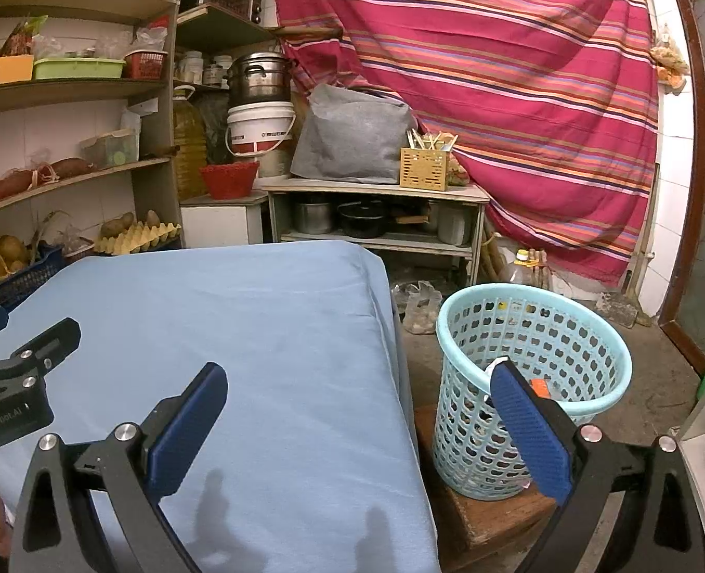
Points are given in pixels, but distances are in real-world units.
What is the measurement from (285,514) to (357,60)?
1509 mm

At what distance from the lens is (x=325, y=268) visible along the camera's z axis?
517 mm

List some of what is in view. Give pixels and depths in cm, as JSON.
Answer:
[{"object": "basket", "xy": [532, 339], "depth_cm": 42.6}]

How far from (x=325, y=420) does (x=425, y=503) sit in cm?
10.4

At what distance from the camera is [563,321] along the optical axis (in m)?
0.387

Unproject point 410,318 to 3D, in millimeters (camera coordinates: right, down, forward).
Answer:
(221, 124, 1214)

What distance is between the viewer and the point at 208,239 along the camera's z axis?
43.18 inches

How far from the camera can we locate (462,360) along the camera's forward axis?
0.895 ft

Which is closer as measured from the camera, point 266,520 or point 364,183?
point 266,520

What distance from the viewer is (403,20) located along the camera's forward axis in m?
0.985

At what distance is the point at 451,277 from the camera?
4.188 ft

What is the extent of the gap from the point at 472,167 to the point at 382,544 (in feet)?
4.360

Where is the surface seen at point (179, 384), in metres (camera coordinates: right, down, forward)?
(-0.169, 0.097, 0.272)

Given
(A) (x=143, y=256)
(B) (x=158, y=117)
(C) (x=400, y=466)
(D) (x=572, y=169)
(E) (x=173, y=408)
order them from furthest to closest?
(D) (x=572, y=169) → (B) (x=158, y=117) → (A) (x=143, y=256) → (C) (x=400, y=466) → (E) (x=173, y=408)

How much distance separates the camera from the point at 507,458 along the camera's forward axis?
0.908 ft

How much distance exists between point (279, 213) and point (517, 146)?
1.013 m

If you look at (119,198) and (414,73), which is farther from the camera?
(414,73)

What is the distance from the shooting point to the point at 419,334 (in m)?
1.218
